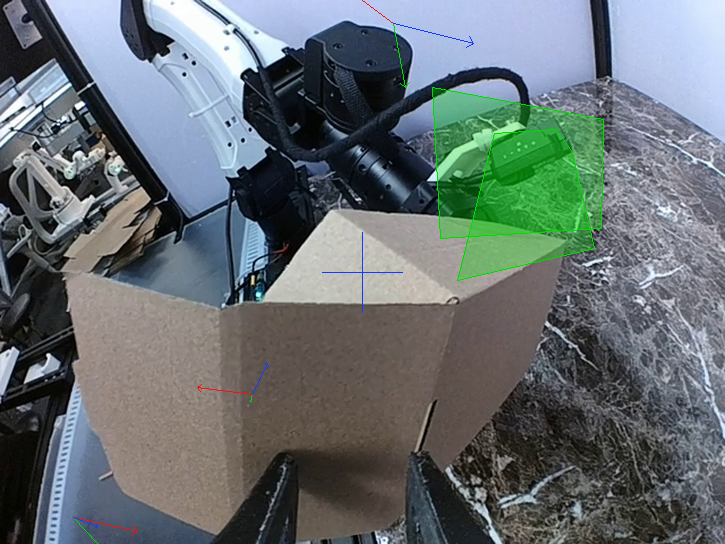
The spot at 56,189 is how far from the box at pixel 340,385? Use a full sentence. Measured in 3D, the distance from the box at pixel 340,385 to the spot at 56,189 is 1351mm.
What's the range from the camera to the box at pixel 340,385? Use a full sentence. Looking through the camera, the box at pixel 340,385 is about 93mm away.
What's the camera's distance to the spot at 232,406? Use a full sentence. The camera sees the spot at 232,406 at a depth of 86mm.
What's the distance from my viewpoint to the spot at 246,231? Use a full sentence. The estimated depth of the spot at 246,231 from the camera is 665mm.
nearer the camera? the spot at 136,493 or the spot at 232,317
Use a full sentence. Weighing the spot at 136,493 against the spot at 232,317 for camera distance, the nearer is the spot at 232,317.
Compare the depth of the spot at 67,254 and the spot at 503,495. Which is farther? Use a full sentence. Measured from the camera, the farther of the spot at 67,254 and the spot at 503,495 is the spot at 67,254.
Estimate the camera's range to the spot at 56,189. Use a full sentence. The distance from the camera to the spot at 56,189 is 993mm.
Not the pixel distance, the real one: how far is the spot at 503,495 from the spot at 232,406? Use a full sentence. As the crow flies, the spot at 503,495 to the spot at 232,406 is 285mm.
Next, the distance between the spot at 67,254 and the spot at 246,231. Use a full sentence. Taking depth into account, the spot at 67,254 and the spot at 246,231 are 651mm apart.
